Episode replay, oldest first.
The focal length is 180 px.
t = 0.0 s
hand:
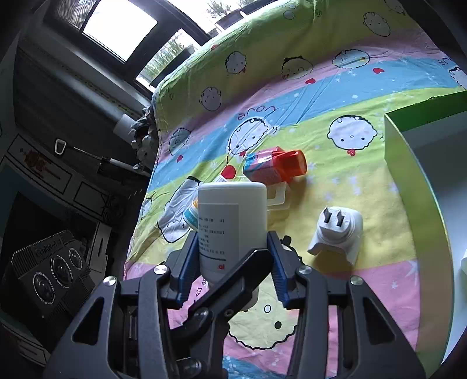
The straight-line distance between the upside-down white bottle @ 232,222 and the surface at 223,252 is 1.8 centimeters.
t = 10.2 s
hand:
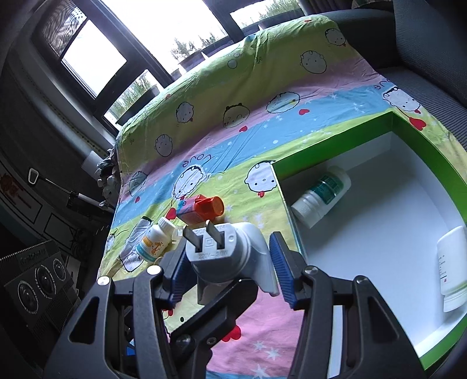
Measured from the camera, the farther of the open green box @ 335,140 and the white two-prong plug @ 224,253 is the open green box.
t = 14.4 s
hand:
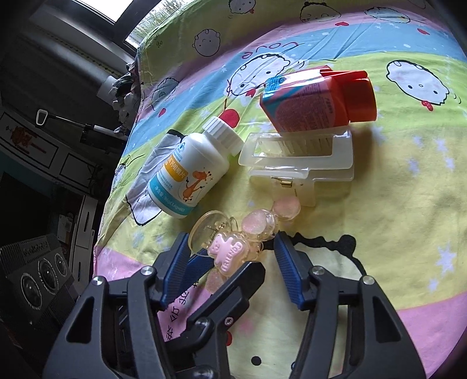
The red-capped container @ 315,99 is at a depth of 9.3 centimeters.
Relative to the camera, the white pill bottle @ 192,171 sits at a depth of 14.7 centimeters.
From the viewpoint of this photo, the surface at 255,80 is 20.4 centimeters away.
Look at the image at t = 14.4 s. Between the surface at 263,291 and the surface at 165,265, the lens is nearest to the surface at 165,265.
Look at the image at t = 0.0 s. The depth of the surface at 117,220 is 197.1 centimeters.
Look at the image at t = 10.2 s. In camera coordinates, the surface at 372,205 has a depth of 17.8 centimeters.
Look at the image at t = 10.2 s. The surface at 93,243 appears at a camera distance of 174.7 centimeters.
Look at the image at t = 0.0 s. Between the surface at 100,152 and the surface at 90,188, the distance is 98.5 centimeters.
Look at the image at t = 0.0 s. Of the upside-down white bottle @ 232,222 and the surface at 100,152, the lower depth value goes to the upside-down white bottle @ 232,222.
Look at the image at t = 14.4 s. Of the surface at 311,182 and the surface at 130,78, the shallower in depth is the surface at 311,182.
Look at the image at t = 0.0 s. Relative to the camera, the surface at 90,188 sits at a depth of 189.1 centimeters.
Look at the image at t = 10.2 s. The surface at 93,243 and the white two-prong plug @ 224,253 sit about 257.9 centimeters from each other.
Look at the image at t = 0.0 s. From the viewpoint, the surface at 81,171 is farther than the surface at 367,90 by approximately 138.0 centimeters.
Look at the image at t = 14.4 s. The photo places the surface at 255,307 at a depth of 10.7 centimeters.
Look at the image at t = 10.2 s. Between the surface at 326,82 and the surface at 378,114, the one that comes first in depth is the surface at 378,114.
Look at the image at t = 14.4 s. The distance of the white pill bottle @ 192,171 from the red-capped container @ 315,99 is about 10.9 centimeters.
